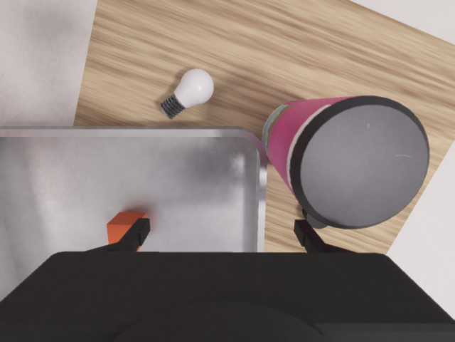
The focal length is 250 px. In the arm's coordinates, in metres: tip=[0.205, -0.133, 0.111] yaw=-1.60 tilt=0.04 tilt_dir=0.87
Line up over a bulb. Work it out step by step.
Bulb: pixel (188, 92)
Where the gripper would land: (225, 189)
Error right in the picture ≈ -0.030 m
Error up in the picture ≈ 0.089 m
Picture right, in the arm's axes = (cos(yaw), sin(yaw)) = (cos(-1.60), sin(-1.60)) = (-0.029, -1.000)
Picture up, in the arm's axes = (-sin(yaw), cos(yaw)) = (1.000, -0.029)
Move = error right · picture right + error up · picture up = -0.030 · (-0.029, -1.000) + 0.089 · (1.000, -0.029) = (0.090, 0.027) m
New position = tip + move = (0.205, -0.133) + (0.090, 0.027) = (0.295, -0.106) m
Length of the move = √(0.090² + 0.027²) = 0.094 m
Lined up already (within 0.02 m)? 0.094 ≥ 0.02, so no
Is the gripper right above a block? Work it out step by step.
Block: pixel (121, 225)
Where the gripper would land: (225, 189)
Error right in the picture ≈ -0.093 m
Error up in the picture ≈ -0.027 m
Picture right, in the arm's axes = (cos(yaw), sin(yaw)) = (cos(-1.60), sin(-1.60)) = (-0.029, -1.000)
Picture up, in the arm's axes = (-sin(yaw), cos(yaw)) = (1.000, -0.029)
Move = error right · picture right + error up · picture up = -0.093 · (-0.029, -1.000) + (-0.027) · (1.000, -0.029) = (-0.024, 0.094) m
New position = tip + move = (0.205, -0.133) + (-0.024, 0.094) = (0.181, -0.039) m
Length of the move = √((-0.024)² + 0.094²) = 0.097 m
Lined up (within 0.02 m)? 0.097 ≥ 0.02, so no
